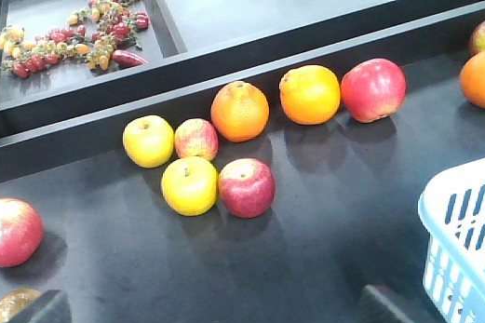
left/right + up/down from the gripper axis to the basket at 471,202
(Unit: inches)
right by 10.3 inches and down by 3.9 inches
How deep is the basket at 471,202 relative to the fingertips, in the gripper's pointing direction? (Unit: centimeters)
32.7 centimeters
